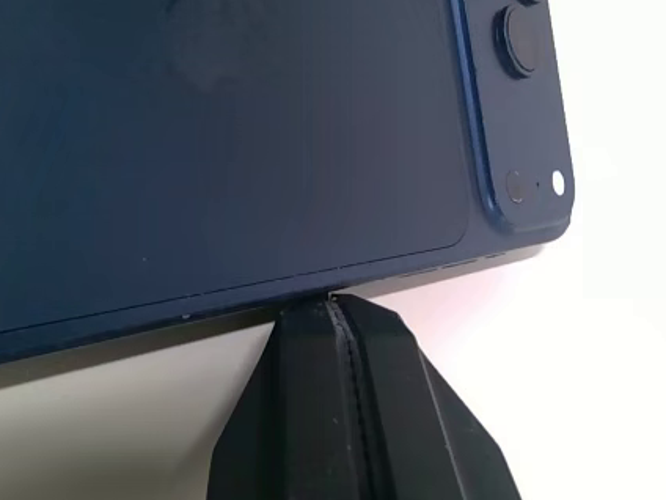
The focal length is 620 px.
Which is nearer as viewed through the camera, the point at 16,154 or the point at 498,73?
the point at 16,154

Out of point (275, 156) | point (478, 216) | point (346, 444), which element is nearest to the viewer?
point (346, 444)

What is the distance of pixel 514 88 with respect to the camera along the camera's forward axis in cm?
13.5

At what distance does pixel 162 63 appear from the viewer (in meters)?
0.08

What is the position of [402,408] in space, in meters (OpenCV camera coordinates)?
(0.007, 0.017, 0.067)

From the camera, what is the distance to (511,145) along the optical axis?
0.431 ft

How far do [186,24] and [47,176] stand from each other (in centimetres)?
2.9

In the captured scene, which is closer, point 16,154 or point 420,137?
point 16,154

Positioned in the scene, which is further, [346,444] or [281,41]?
[281,41]

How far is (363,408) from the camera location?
69 mm

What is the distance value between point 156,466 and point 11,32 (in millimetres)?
58

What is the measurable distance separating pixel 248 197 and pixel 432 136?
0.147 ft

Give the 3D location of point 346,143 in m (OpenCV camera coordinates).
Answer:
(0.002, -0.016, 0.098)

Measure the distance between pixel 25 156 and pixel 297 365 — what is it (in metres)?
0.04

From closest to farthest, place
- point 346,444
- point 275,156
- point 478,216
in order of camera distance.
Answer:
point 346,444 → point 275,156 → point 478,216

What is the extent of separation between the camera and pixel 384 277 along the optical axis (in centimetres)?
10.4

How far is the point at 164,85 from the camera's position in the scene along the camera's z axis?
78 mm

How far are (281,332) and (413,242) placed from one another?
0.115 ft

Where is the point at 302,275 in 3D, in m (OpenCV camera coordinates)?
(-0.005, 0.004, 0.090)

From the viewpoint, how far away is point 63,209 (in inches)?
2.68

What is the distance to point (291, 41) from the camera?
93 millimetres

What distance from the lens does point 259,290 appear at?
84 mm
